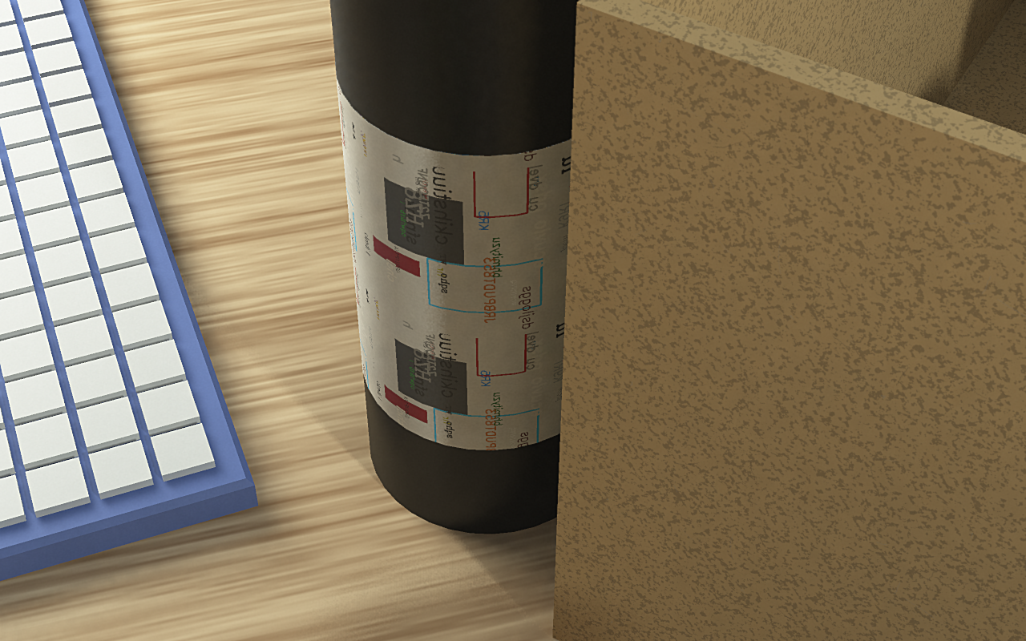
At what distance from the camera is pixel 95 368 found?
529mm

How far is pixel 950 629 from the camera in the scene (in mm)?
381

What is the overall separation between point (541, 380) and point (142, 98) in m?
0.266

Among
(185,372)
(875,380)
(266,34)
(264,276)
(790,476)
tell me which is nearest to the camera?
(875,380)

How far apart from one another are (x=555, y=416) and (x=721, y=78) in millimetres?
178

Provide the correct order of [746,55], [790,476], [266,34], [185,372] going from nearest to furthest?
[746,55] → [790,476] → [185,372] → [266,34]

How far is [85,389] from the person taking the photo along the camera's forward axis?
1.715ft

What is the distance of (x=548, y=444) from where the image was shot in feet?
1.581

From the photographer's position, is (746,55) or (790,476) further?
(790,476)

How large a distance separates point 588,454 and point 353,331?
170 millimetres

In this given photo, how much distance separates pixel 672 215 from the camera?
34.4 centimetres

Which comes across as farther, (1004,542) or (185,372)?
(185,372)

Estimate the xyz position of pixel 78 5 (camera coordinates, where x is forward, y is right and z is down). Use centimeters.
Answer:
(67.0, -17.5, -12.7)

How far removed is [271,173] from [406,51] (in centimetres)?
24.9

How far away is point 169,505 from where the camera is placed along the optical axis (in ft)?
1.628

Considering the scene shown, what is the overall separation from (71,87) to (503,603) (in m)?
0.275

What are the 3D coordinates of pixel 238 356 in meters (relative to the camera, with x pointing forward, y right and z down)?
(0.556, -0.092, 0.012)

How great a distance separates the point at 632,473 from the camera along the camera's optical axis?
409mm

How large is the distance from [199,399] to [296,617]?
3.21 inches

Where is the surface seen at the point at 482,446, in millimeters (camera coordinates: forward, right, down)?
(476, -9, 36)

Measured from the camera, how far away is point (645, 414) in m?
0.391

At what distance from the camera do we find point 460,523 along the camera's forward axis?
0.503 meters

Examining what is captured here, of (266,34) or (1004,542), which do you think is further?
(266,34)
